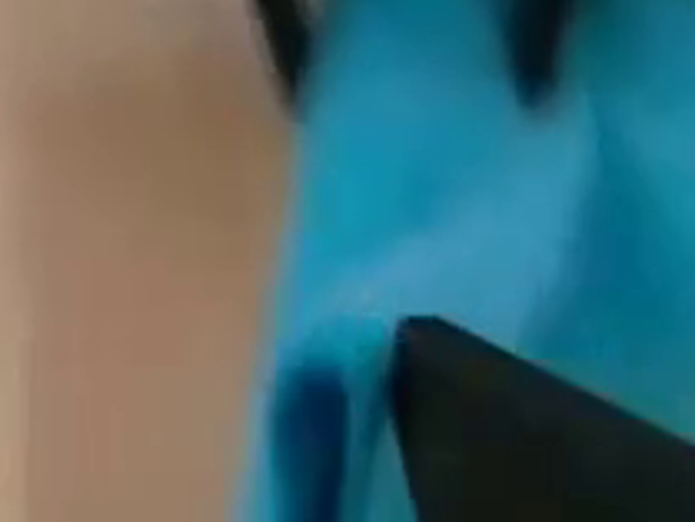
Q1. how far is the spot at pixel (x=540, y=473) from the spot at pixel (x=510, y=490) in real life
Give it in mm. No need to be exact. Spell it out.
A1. five millimetres

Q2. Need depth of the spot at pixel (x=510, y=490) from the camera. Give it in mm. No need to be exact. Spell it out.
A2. eighty-eight millimetres

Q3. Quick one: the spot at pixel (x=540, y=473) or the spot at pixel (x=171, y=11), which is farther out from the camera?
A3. the spot at pixel (x=171, y=11)

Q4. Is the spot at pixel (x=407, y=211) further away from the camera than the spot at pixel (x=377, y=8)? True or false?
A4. false

